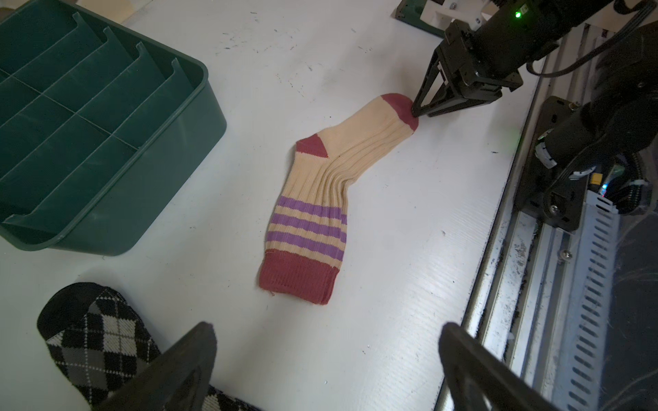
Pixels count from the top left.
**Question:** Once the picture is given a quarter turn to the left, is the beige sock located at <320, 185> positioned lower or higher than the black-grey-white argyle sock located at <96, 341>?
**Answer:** higher

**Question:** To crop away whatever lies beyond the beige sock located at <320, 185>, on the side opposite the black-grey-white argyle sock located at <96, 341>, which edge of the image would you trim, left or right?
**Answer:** right

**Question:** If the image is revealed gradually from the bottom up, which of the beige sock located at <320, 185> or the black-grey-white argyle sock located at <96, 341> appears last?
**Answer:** the beige sock

